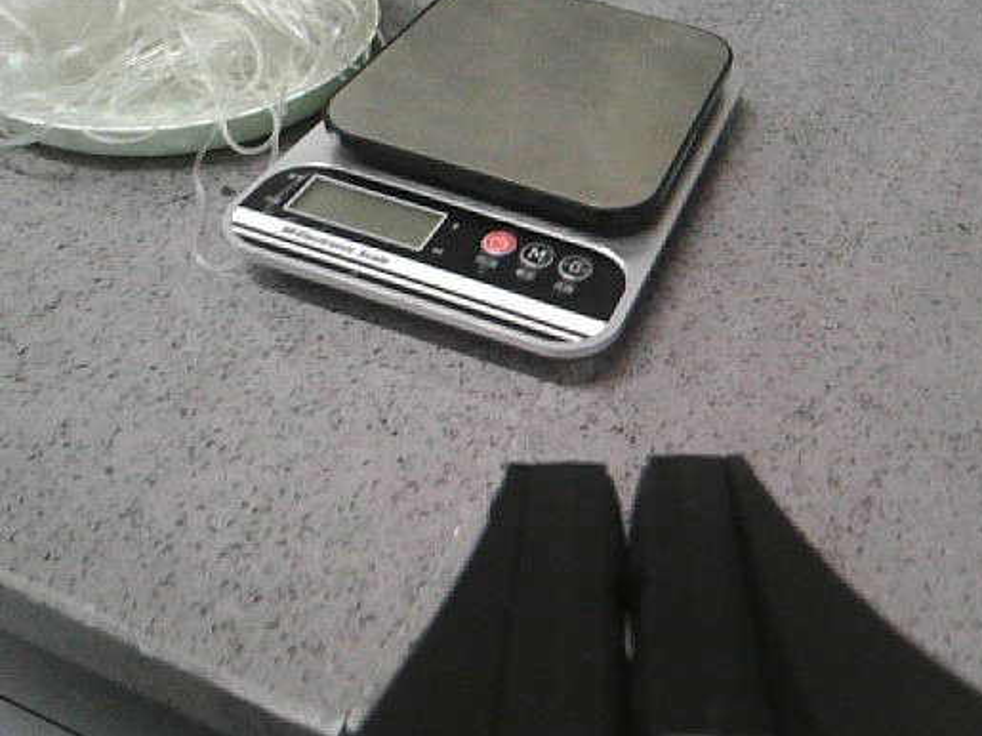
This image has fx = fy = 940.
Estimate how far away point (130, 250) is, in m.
0.35
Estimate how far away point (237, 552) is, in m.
0.27
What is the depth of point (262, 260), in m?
0.32
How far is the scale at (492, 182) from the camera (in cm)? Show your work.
Physical size ~ 14.1 cm
Edges: (334, 98), (680, 211)
Size in pixels = sqrt((680 - 334)**2 + (211 - 98)**2) = 364 px
Depth = focal length * physical size / size in pixels = 940 * 14.1 / 364 = 36.4 cm
